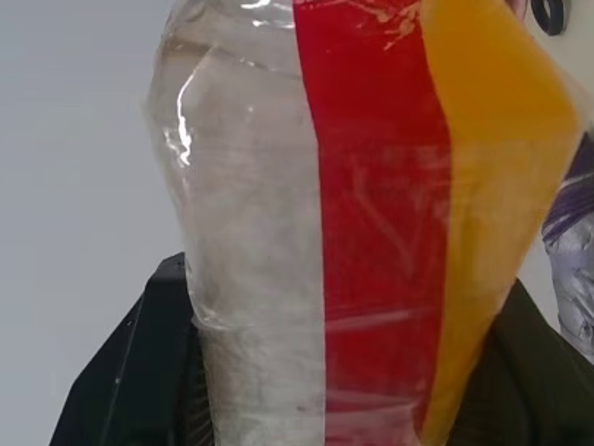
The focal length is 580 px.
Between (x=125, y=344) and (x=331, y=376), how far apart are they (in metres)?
0.024

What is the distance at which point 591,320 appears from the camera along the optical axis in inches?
17.19

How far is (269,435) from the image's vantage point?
0.076m

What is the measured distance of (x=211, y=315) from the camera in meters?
0.068

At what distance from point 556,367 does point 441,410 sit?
15 millimetres

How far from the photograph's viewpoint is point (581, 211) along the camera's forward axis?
1.499ft

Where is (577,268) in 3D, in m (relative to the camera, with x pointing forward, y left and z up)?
(0.452, -0.214, -0.035)

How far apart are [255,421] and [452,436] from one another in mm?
28

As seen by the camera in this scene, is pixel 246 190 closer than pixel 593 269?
Yes

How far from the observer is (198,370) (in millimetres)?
71

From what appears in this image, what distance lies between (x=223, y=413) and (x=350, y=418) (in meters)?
0.017

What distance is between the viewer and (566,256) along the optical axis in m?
0.459

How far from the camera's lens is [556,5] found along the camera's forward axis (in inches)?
20.23

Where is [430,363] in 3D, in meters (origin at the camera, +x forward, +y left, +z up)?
(0.067, -0.015, -0.016)

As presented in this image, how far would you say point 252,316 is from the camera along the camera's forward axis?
6.6 centimetres

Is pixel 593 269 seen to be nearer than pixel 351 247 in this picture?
No

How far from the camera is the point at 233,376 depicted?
0.072m

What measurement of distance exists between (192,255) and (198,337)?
0.012m

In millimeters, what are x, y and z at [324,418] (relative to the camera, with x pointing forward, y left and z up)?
(72, -3, -24)

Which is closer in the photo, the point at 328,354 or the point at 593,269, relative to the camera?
the point at 328,354
